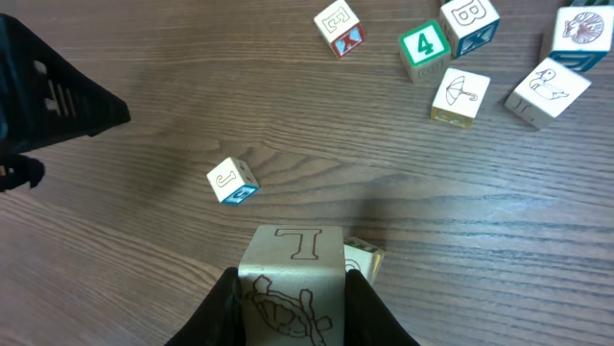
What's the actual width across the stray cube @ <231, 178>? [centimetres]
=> 3.8 cm
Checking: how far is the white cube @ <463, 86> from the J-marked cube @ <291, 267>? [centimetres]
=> 19.5 cm
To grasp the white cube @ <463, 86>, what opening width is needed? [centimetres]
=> 2.9 cm
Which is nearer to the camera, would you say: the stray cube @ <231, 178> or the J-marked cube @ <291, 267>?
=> The J-marked cube
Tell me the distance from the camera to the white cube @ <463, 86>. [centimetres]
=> 21.6 cm
